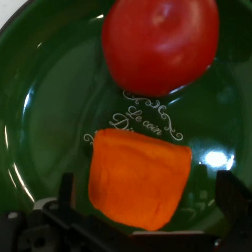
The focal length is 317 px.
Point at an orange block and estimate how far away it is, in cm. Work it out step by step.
Position in the image: (137, 180)
Edge pixels: (90, 167), (182, 192)
Size in pixels = sqrt((182 - 90)**2 + (192 - 167)**2) = 95 px
Real size ~ 5.5 cm
Depth = focal length * real size / size in pixels = 317 * 5.5 / 95 = 18.4 cm
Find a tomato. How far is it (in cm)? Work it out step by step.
Position in the image: (159, 45)
Edge pixels: (102, 48), (216, 48)
Size in pixels = 216 - 102 = 114 px
Real size ~ 6.8 cm
Depth = focal length * real size / size in pixels = 317 * 6.8 / 114 = 18.9 cm
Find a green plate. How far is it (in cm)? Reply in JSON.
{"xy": [22, 137], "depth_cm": 24.7}
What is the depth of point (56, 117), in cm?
24.5
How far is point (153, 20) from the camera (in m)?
0.17
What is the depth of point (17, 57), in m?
0.24
